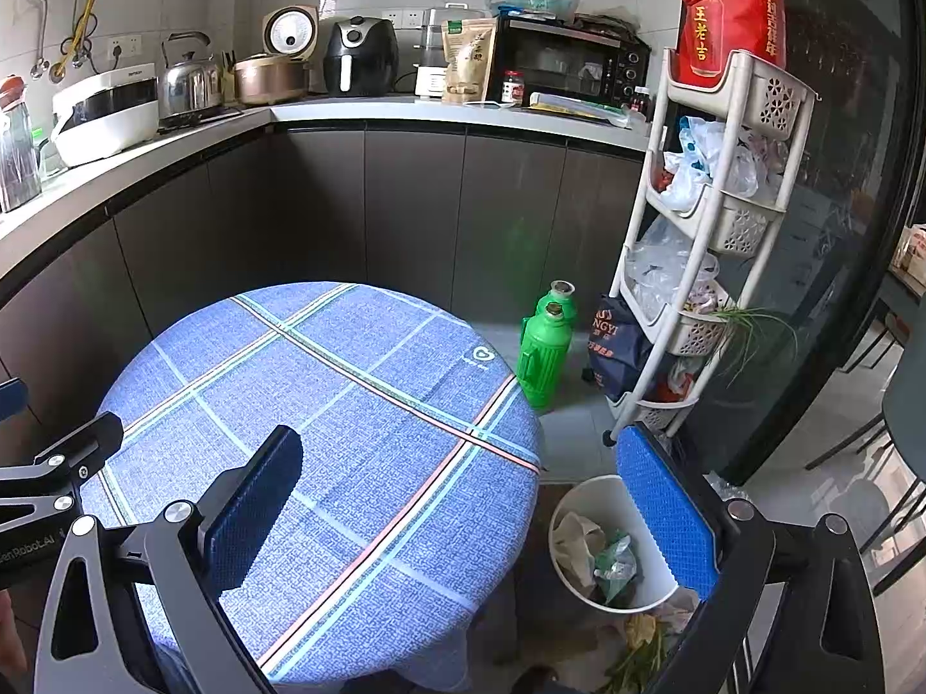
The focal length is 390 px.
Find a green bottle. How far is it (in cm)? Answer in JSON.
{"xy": [548, 335], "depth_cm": 100.9}
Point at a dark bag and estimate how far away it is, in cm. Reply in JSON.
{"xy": [620, 347], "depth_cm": 101.0}
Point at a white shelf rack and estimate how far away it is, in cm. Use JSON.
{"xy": [755, 95], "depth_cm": 48.9}
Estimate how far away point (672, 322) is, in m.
0.794
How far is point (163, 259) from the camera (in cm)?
66.5
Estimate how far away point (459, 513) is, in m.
0.330
